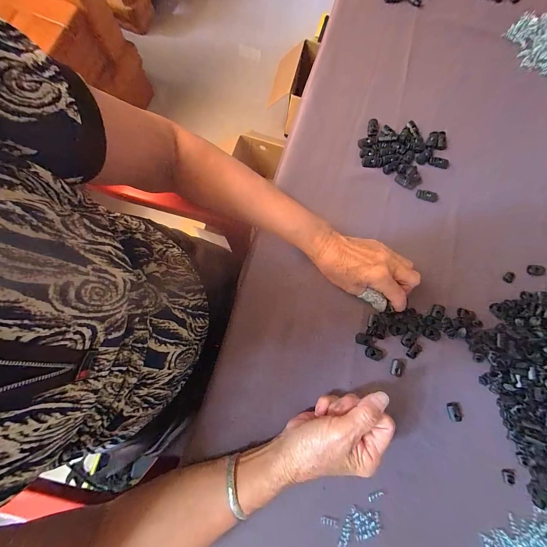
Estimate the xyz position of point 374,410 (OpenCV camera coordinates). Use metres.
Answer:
(0.097, 0.132, 0.240)

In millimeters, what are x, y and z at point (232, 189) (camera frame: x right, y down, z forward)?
(-49, -99, 294)

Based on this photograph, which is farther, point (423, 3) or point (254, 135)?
point (254, 135)

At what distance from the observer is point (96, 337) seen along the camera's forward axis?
220 millimetres

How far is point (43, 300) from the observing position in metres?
0.17

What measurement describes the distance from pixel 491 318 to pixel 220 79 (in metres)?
1.29

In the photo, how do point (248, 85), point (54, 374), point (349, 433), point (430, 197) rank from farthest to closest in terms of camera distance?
point (248, 85) → point (430, 197) → point (349, 433) → point (54, 374)

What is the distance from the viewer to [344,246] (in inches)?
11.82

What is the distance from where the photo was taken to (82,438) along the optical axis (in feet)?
0.82

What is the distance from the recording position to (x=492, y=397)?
1.081 feet

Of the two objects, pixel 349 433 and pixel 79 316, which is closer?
pixel 79 316

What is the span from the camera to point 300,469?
0.776 feet

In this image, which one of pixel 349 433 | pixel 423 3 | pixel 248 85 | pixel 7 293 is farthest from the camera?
pixel 248 85

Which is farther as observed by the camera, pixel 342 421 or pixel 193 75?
pixel 193 75

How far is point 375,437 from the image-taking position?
0.25m

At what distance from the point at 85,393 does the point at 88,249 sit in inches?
5.05

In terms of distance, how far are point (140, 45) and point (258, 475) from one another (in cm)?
149.9

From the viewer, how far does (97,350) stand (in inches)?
8.76

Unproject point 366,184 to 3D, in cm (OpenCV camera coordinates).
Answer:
(14.0, -13.5, 37.4)

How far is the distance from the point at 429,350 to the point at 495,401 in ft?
0.34

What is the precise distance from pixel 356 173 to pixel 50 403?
434mm

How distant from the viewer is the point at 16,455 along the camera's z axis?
18.1 centimetres

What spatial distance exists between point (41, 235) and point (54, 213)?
0.062 feet
